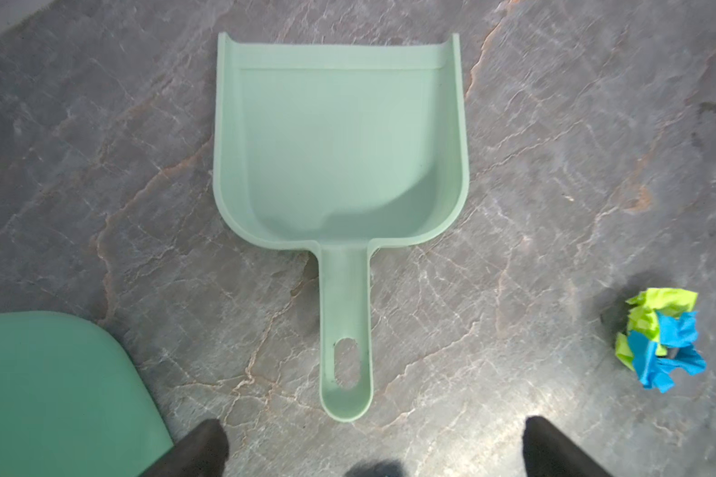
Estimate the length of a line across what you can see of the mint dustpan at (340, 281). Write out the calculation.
Real size ~ 20.4 cm
Edges: (340, 420), (341, 46)
Size in the image = sqrt((341 - 340)**2 + (420 - 46)**2) = 374 px
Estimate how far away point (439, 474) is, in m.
0.193
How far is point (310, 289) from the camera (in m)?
0.193
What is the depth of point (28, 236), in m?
0.188
